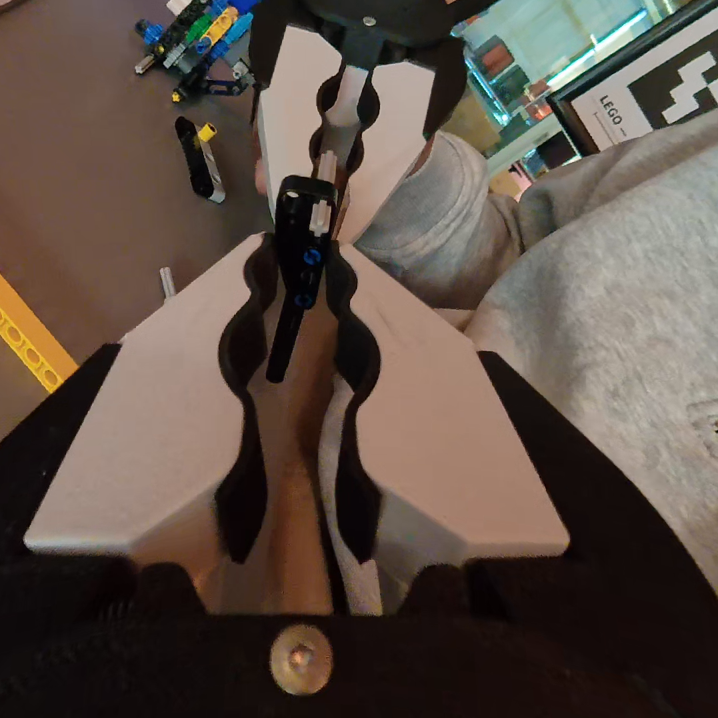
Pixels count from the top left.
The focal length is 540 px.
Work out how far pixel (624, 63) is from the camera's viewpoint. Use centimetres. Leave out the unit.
71.5
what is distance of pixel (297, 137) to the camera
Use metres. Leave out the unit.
0.177
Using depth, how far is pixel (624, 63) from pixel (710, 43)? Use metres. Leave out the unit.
0.096
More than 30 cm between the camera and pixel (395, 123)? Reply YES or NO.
NO
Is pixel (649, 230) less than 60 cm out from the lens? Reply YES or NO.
YES
